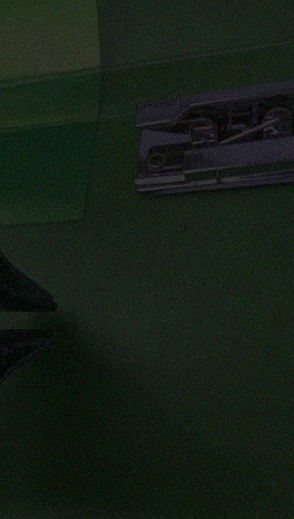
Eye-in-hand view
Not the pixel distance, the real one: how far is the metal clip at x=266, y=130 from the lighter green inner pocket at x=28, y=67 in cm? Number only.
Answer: 10.4
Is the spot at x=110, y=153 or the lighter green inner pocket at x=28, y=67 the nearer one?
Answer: spot at x=110, y=153
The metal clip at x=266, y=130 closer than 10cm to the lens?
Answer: No.
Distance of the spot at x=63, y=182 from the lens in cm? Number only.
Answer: 17.7
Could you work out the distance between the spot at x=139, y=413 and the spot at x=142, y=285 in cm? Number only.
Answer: 3.9
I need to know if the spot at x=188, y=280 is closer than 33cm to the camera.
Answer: Yes.
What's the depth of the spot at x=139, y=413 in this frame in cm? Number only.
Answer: 13.2
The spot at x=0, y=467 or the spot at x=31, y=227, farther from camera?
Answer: spot at x=31, y=227
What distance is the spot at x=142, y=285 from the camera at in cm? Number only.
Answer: 15.1
